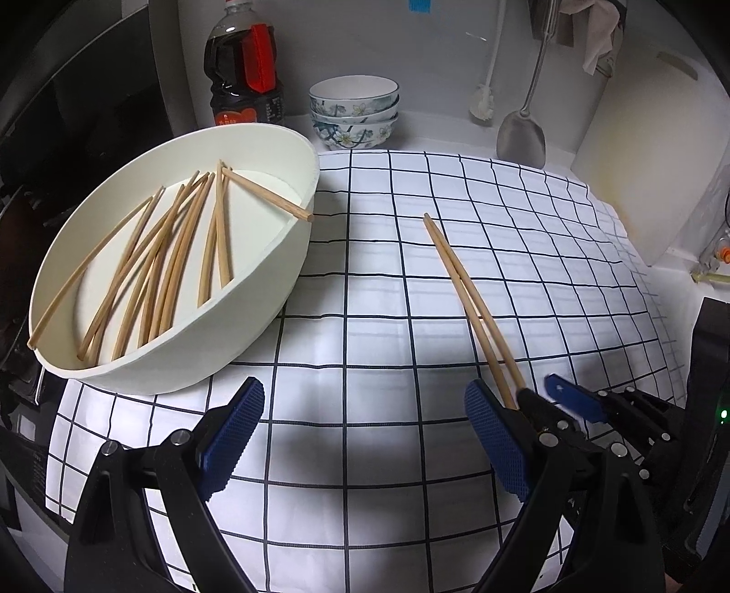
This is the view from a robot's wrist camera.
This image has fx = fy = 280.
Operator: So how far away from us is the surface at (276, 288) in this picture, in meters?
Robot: 0.156 meters, roughly.
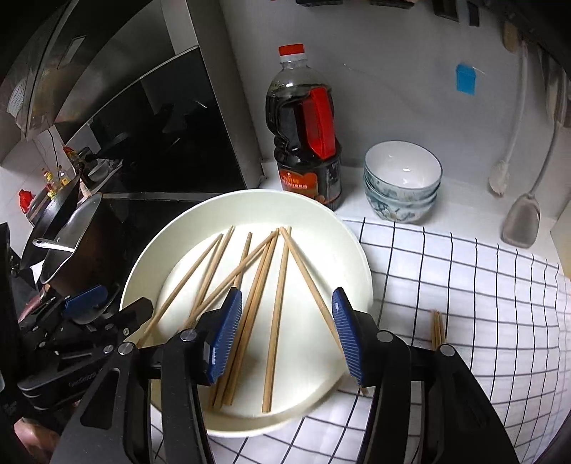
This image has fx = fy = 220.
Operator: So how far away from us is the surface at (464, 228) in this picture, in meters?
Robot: 0.290 meters, roughly.
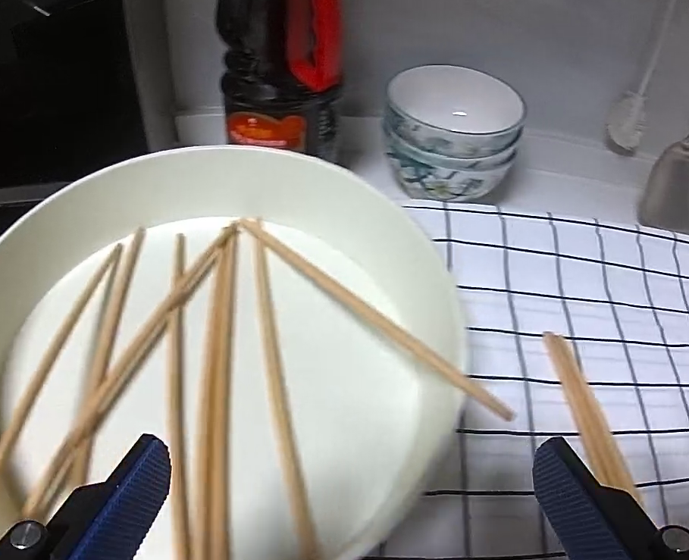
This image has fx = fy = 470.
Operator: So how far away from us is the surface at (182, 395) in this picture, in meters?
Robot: 0.241 meters, roughly.
